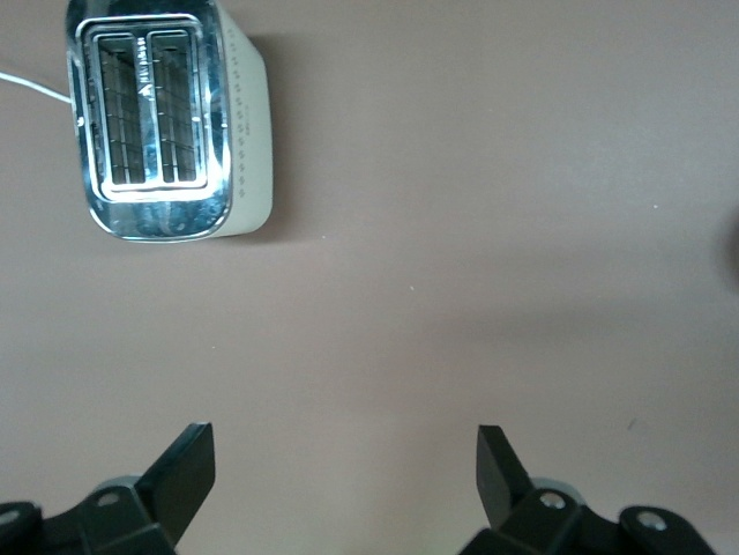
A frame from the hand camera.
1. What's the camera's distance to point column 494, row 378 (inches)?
About 23.8 inches.
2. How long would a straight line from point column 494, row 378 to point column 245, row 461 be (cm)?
About 37.1 centimetres.
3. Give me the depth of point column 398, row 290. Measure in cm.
About 59.8 centimetres.
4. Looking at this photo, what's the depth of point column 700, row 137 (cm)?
About 55.9 centimetres.
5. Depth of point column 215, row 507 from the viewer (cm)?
About 64.8 centimetres.
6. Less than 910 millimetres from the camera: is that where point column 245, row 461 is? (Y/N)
Y.
